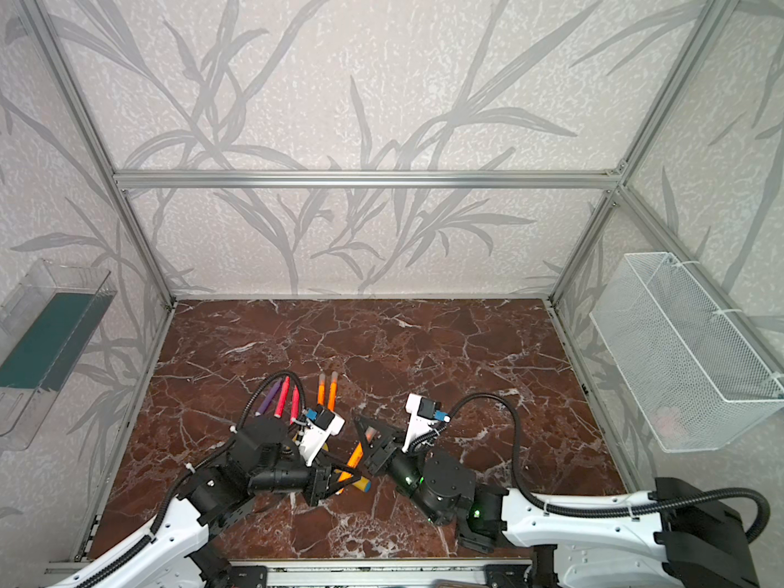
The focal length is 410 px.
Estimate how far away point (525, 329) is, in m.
1.17
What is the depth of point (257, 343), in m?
1.13
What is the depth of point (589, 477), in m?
0.89
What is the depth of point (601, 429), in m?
0.98
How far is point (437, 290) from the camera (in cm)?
127.5
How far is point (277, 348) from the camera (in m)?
1.12
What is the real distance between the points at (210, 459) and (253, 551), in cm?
31.4
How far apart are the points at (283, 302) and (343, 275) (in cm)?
19.9
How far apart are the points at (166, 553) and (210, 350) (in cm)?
67.0
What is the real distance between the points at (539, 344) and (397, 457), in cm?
69.5
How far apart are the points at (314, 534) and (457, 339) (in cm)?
63.1
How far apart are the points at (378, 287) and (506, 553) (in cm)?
76.5
